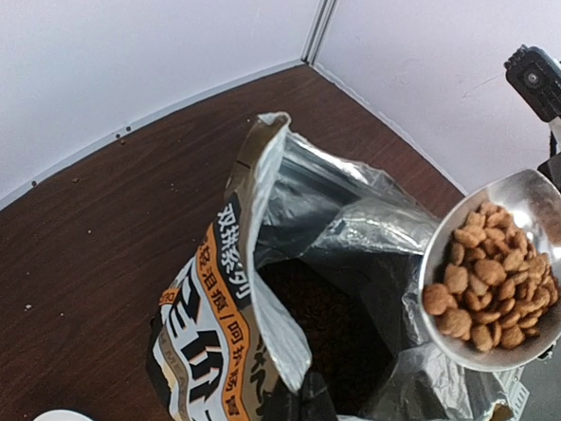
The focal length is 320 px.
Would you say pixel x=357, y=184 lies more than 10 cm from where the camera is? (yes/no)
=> Yes
